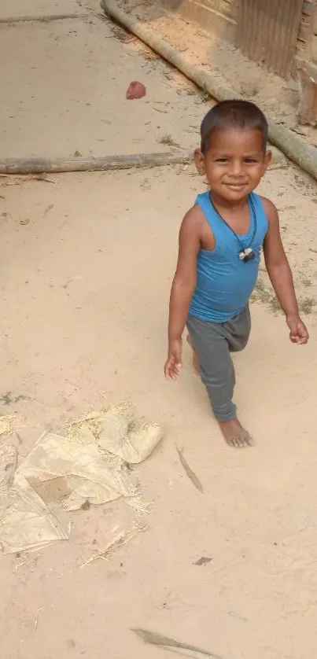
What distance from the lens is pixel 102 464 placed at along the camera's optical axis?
2.43m

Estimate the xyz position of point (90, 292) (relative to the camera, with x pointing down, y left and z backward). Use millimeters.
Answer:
(-188, 352, -3324)

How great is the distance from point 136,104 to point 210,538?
4.28 metres

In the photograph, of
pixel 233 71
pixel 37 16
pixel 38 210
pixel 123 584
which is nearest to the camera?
pixel 123 584

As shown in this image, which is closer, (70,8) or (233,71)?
(233,71)

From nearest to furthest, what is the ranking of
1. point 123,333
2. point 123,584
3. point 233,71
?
point 123,584
point 123,333
point 233,71

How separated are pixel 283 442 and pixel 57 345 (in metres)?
1.11

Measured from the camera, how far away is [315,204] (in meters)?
4.05

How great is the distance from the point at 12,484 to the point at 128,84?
15.0 feet

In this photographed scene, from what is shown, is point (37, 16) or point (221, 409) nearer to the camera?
point (221, 409)

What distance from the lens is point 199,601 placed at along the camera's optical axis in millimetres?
2021

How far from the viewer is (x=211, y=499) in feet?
7.64

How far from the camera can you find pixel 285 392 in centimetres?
278

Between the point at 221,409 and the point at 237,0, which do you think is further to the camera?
the point at 237,0

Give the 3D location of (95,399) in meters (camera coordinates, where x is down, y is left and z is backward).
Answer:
(0.29, 0.26, -2.72)

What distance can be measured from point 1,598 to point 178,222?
247 cm

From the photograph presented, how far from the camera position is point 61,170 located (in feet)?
14.5

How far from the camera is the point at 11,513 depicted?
225 centimetres

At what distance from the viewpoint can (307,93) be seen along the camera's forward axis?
15.4ft

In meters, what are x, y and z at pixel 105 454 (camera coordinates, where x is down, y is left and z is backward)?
(0.48, 0.20, -2.47)

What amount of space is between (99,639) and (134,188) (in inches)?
117

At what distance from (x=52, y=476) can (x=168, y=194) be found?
2.33 metres

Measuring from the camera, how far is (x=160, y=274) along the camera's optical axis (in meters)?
3.45
